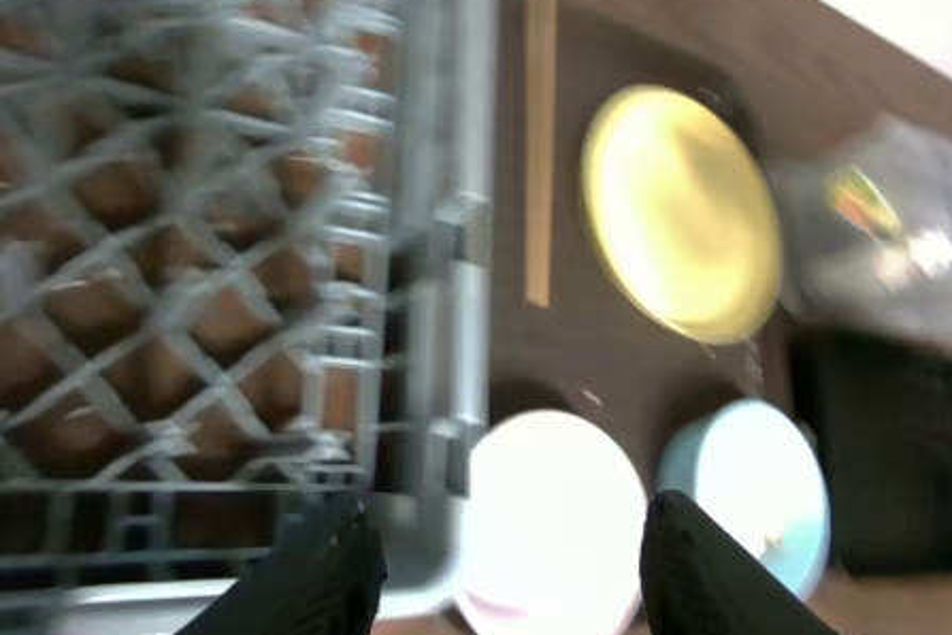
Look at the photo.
Question: How far the fingers are from the light blue bowl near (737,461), in inches? Reply in plain English.
Answer: It measures 16.6 inches.

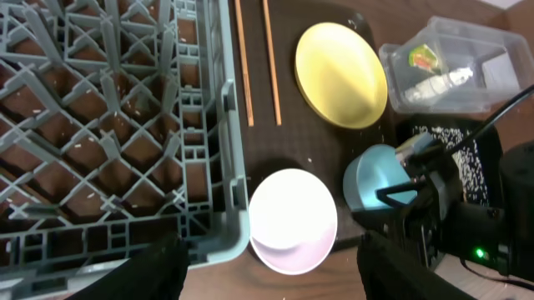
Question: How far the fingers are from the yellow plate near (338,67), in inches? Reply in plain English.
Answer: It measures 16.4 inches.

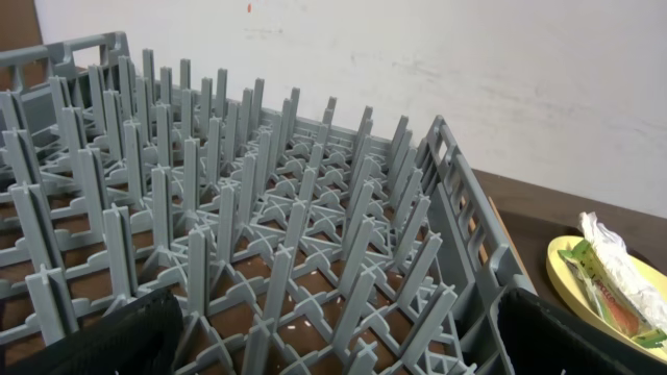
Question: How far the fingers are from the yellow plate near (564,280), in inches? Reply in plain English.
Answer: It measures 15.1 inches.

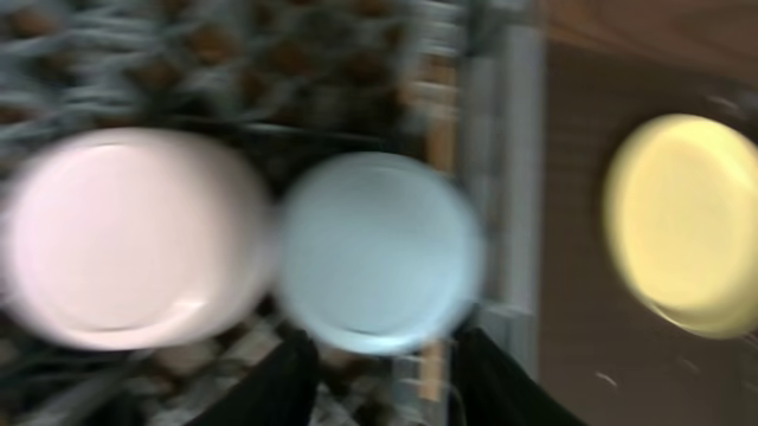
Question: How far the fingers are from the yellow plate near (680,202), in inches? Reply in plain English.
Answer: It measures 14.8 inches.

